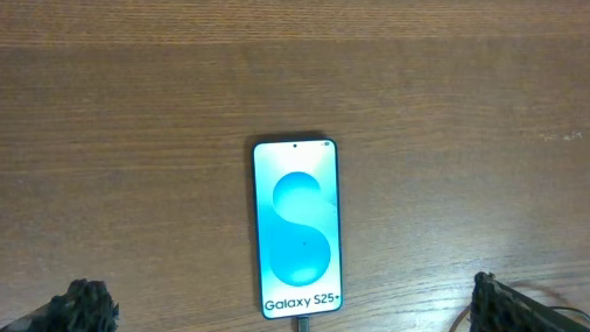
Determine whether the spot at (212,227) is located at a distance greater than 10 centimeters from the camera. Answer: Yes
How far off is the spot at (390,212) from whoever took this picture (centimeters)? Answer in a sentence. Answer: From the lens, the spot at (390,212) is about 36.0 centimeters away.
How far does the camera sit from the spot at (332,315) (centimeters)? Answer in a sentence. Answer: Relative to the camera, the spot at (332,315) sits at a depth of 35.5 centimeters.
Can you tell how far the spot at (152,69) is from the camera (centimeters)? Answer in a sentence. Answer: The spot at (152,69) appears at a camera distance of 31.1 centimeters.
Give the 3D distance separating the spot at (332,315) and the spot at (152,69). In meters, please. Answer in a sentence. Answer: The direct distance between the spot at (332,315) and the spot at (152,69) works out to 0.272 meters.
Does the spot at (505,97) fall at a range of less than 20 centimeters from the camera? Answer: No
